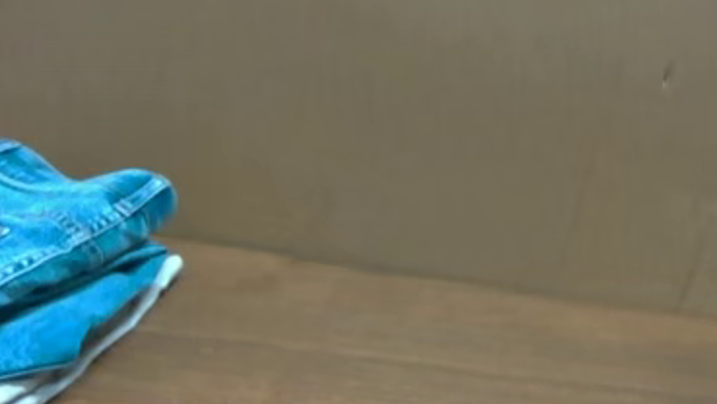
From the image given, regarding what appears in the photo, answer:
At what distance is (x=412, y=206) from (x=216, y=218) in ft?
0.632

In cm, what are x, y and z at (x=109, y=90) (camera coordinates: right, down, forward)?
(-22.3, -10.0, 59.7)

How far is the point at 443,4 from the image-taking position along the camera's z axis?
0.554 m

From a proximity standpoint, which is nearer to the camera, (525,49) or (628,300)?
(525,49)

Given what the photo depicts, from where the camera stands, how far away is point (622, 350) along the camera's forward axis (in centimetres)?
55.6

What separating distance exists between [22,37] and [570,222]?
53.2 centimetres

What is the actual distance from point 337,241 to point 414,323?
5.11 inches

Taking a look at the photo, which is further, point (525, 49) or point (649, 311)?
point (649, 311)

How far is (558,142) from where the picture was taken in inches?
23.31

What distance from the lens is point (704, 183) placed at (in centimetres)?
60.1

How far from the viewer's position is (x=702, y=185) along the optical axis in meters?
0.602

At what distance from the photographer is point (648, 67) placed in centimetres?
56.5

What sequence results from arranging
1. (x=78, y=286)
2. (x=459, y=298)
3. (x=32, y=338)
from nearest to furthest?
(x=32, y=338), (x=78, y=286), (x=459, y=298)

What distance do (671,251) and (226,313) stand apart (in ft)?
1.464

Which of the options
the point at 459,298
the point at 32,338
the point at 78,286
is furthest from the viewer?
the point at 459,298

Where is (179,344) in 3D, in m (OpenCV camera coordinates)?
(-0.130, 0.105, 0.469)

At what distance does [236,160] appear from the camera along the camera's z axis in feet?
2.011

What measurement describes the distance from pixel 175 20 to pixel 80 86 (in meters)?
0.109

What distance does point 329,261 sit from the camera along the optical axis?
0.643 m

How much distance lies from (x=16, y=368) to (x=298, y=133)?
0.314 m

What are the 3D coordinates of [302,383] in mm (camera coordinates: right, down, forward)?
(-39, 129, 445)

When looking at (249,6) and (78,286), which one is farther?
(249,6)

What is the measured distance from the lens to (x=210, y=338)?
0.483 metres
